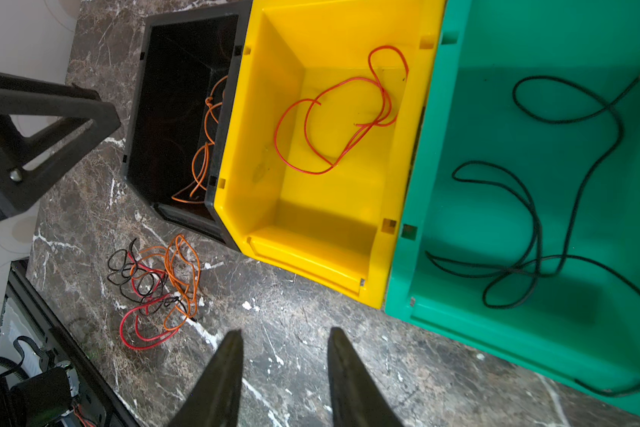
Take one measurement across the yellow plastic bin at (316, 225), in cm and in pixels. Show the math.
Actual size ≈ 11.8 cm
Edges: (233, 102), (415, 140)
Size in the image = √((415 - 233)² + (140 - 102)²) = 186 px
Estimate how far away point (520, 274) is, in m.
0.162
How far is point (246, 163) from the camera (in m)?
0.190
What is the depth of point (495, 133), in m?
0.171
